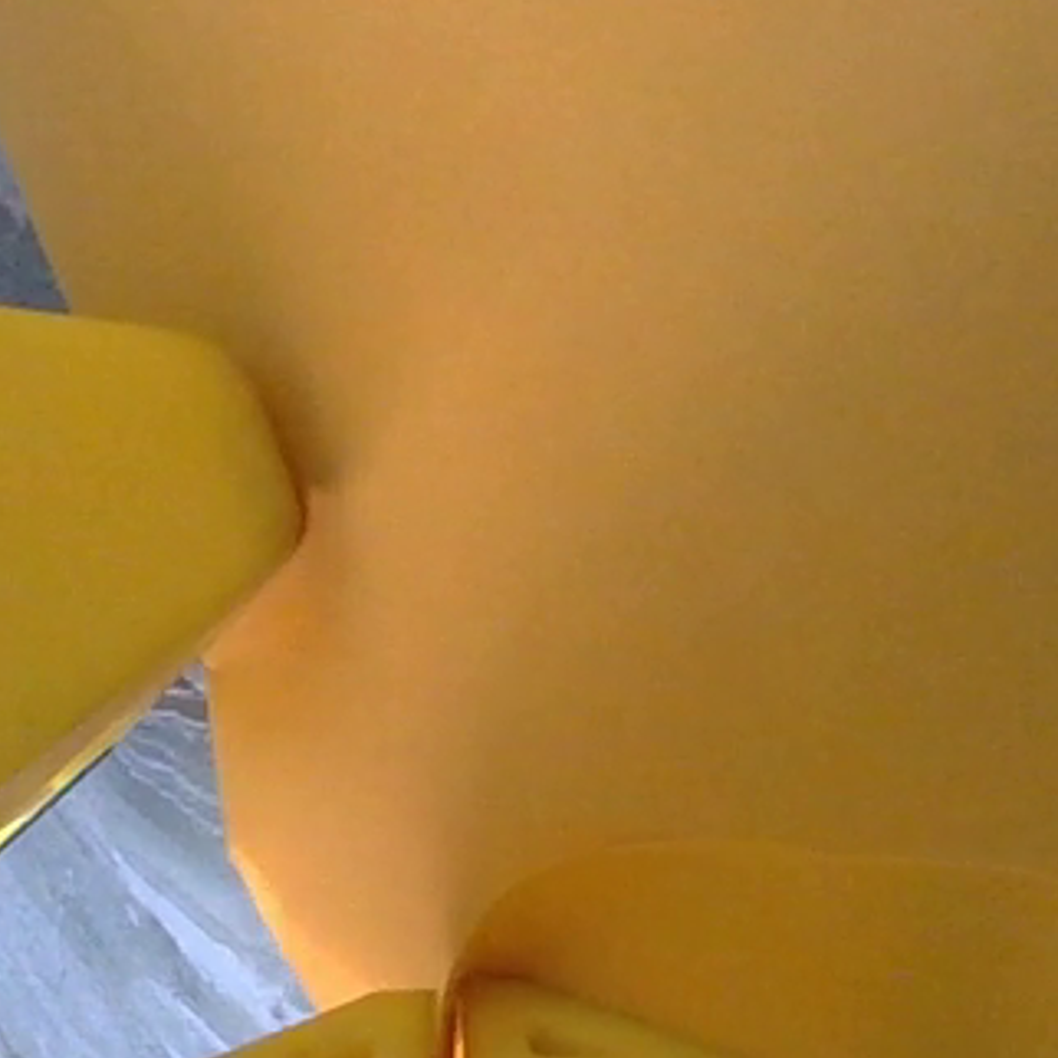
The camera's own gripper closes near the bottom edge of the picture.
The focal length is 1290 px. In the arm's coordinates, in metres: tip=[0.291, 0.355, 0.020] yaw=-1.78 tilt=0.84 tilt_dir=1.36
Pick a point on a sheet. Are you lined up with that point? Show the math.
Sheet: at (803, 264)
Where the gripper would land if it went straight down: (469, 1038)
Offset right in the picture ≈ 0.021 m
Offset up in the picture ≈ 0.060 m
Picture right, in the arm's axes = (cos(yaw), sin(yaw)) = (cos(-1.78), sin(-1.78)) = (-0.208, -0.978)
Picture up, in the arm's axes = (-sin(yaw), cos(yaw)) = (0.978, -0.208)
Move = offset right × picture right + offset up × picture up = 0.021 × (-0.208, -0.978) + 0.060 × (0.978, -0.208) = (0.054, -0.033) m
Target = tip + move = (0.291, 0.355) + (0.054, -0.033) = (0.345, 0.322) m
Length of the move = √(0.054² + (-0.033)²) = 0.063 m
Lined up (within 0.02 m)? 0.063 ≥ 0.02, so no
